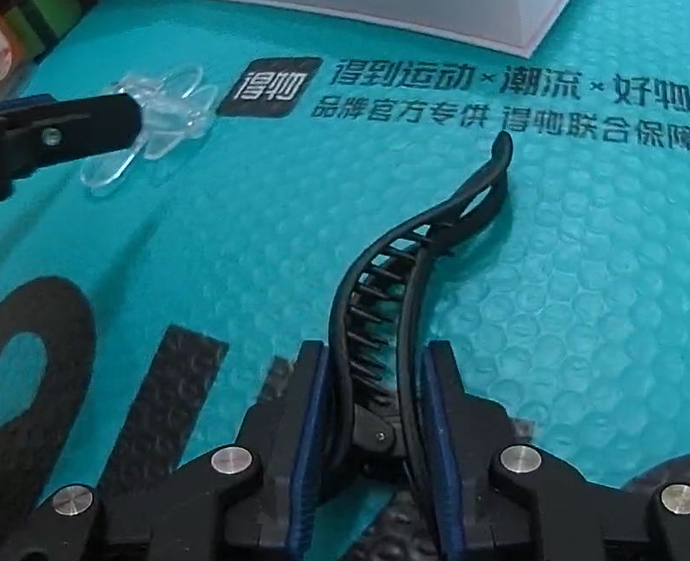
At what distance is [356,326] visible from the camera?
0.13 m

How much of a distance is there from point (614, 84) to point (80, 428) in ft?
0.70

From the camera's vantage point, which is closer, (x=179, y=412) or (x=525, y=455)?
(x=525, y=455)

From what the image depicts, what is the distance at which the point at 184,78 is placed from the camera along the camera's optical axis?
0.23m

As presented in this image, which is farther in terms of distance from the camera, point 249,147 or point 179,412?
point 249,147

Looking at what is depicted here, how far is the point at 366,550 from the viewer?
0.370ft

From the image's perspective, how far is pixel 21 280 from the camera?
197 mm

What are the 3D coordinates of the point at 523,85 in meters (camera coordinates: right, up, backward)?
(0.063, 0.068, -0.170)

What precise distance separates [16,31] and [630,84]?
1.286 ft

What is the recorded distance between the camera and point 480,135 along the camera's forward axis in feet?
0.54

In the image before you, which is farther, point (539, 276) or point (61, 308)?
point (61, 308)

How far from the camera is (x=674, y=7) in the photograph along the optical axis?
0.17 meters

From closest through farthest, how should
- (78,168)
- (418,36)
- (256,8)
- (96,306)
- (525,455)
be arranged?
(525,455) < (96,306) < (418,36) < (78,168) < (256,8)

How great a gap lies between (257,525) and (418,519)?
0.178 ft

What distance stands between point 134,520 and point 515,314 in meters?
0.10

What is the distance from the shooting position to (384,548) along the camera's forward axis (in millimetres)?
112

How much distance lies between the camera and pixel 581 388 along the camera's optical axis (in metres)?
0.12

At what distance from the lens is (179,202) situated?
0.19 m

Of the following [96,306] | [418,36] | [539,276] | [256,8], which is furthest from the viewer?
[256,8]

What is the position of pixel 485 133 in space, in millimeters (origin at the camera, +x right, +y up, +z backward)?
(46, 47, -164)

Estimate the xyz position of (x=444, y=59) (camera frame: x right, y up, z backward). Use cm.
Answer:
(3.8, 8.4, -18.8)

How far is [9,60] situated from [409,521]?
13.96 inches

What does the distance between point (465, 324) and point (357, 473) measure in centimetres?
4.6
